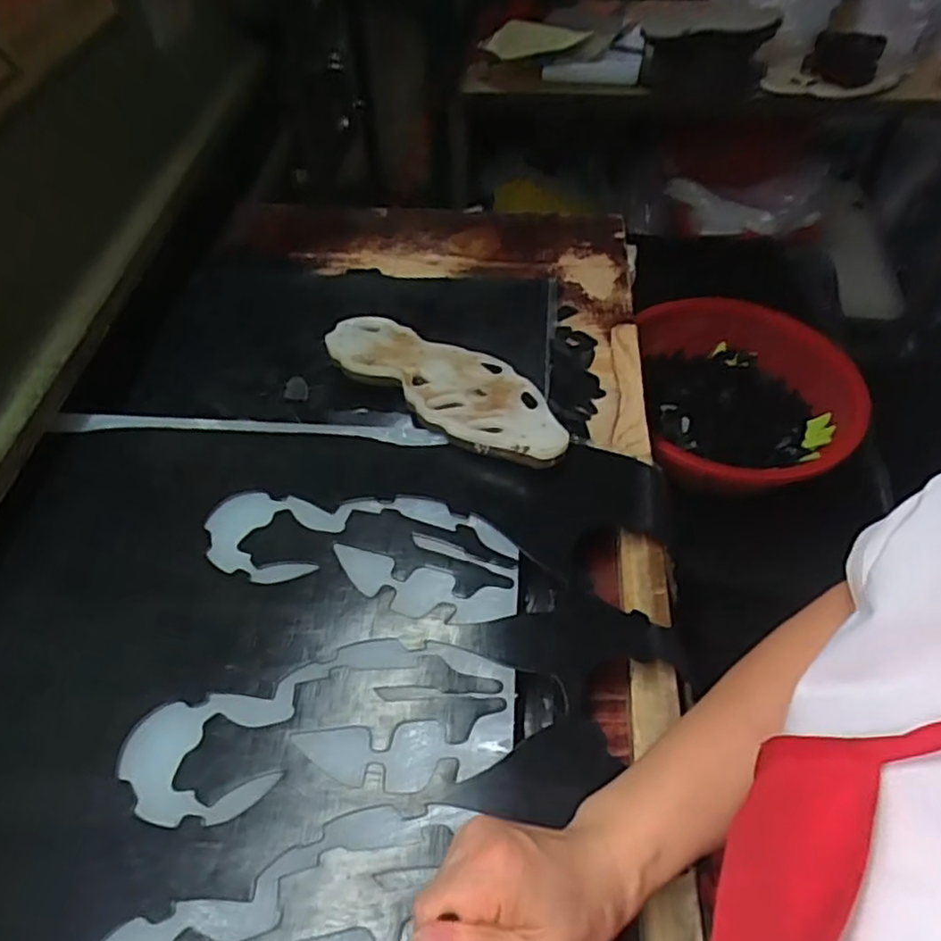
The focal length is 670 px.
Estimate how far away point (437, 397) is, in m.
0.596
